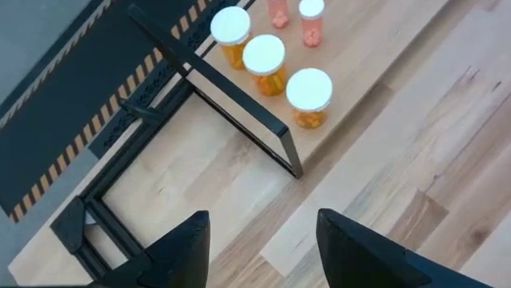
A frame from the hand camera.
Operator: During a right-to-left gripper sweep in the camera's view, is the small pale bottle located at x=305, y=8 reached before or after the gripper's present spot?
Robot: Before
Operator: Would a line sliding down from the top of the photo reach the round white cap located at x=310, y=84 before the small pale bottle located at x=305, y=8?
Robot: No
